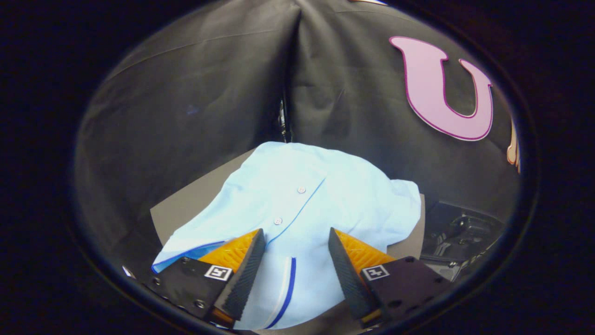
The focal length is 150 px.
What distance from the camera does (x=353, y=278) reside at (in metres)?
0.063

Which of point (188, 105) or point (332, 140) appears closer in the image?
point (188, 105)

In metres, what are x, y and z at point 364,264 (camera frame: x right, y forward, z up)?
(0.042, 0.076, -0.068)

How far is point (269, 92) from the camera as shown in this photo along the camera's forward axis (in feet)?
0.994

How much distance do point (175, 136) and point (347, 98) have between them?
1.377 feet

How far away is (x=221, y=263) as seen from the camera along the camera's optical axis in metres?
0.074

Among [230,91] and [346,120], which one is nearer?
[230,91]

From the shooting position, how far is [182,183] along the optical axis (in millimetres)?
264

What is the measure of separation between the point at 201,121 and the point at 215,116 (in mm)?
32

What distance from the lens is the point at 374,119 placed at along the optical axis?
36.3 centimetres

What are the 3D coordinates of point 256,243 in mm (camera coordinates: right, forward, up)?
(-38, 114, -68)

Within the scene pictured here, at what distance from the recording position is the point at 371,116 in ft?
1.184

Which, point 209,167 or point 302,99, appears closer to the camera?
point 209,167

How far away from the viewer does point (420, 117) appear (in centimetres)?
26.9

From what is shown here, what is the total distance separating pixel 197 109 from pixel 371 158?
1.588 ft

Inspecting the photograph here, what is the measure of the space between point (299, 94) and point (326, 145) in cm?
20.5

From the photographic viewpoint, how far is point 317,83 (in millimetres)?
350

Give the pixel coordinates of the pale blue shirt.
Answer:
(297,204)
